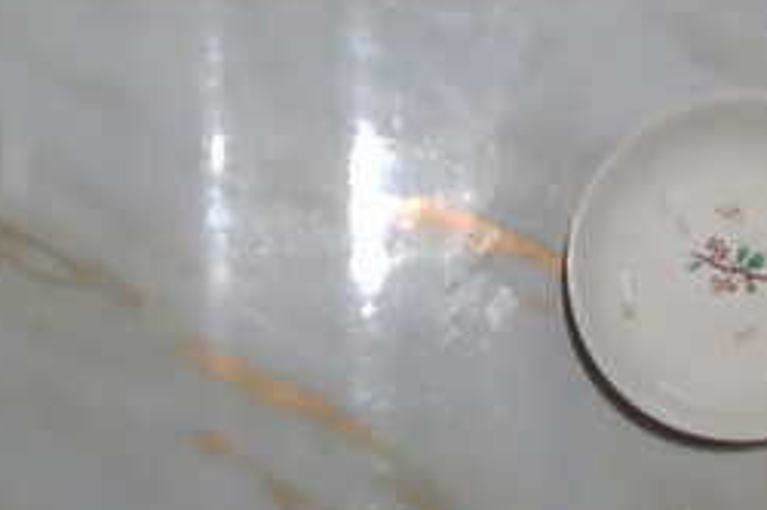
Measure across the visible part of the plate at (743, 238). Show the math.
Actual size: about 10.2 cm
Edges: (742, 93), (742, 440)
Size in pixels = 440 - 93 = 347 px
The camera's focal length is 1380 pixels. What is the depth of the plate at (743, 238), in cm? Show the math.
Depth = focal length * actual size / size in pixels = 1380 * 10.2 / 347 = 40.6 cm
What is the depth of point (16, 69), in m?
0.424
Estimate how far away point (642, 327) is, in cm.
41.8
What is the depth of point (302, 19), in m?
0.424
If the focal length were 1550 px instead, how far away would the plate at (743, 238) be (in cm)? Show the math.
Depth = focal length * actual size / size in pixels = 1550 * 10.2 / 347 = 45.6 cm
